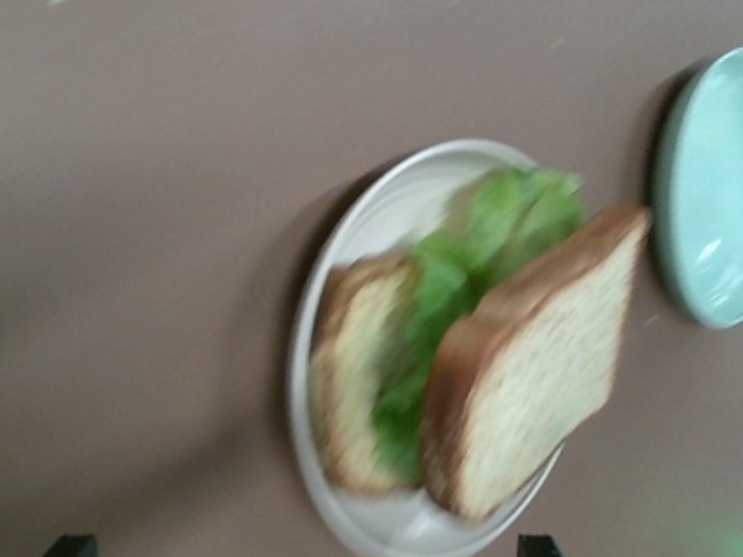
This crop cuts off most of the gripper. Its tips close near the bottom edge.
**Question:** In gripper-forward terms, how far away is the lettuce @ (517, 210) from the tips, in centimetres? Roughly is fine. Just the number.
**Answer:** 18

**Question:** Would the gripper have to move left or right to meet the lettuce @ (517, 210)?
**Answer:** right

